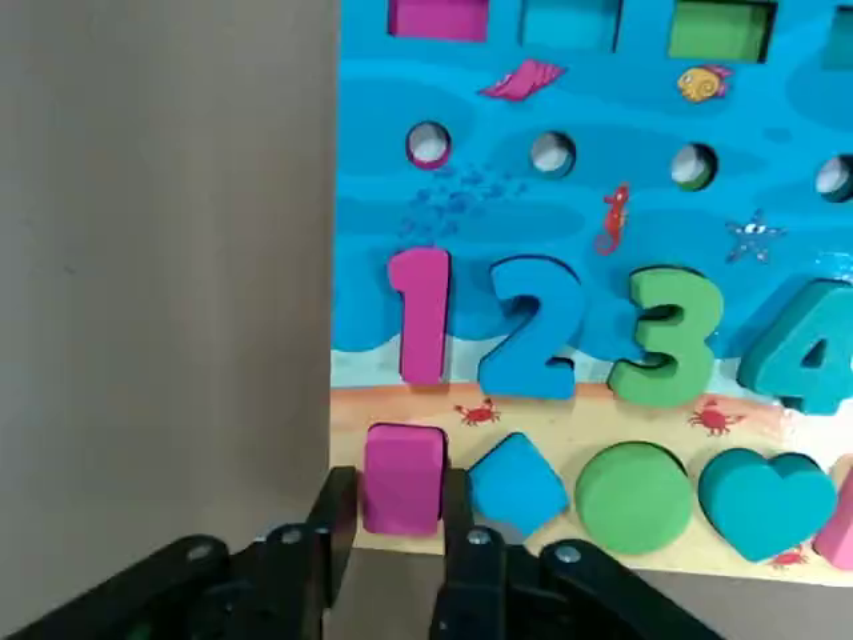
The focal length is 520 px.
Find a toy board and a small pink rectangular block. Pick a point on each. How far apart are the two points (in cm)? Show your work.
Toy board: pixel (593, 206), depth ≈ 13.2 cm
Small pink rectangular block: pixel (404, 454), depth ≈ 14.4 cm
Gap in the image plane ≈ 8.3 cm
Depth gap = 14.4 - 13.2 = 1.2 cm
Total distance = sqrt(gap in the image plane^2 + depth gap^2) = sqrt(8.3^2 + 1.2^2) = 8.4 cm
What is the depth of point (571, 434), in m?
0.148
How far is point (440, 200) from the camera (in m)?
0.133
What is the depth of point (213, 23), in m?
0.132
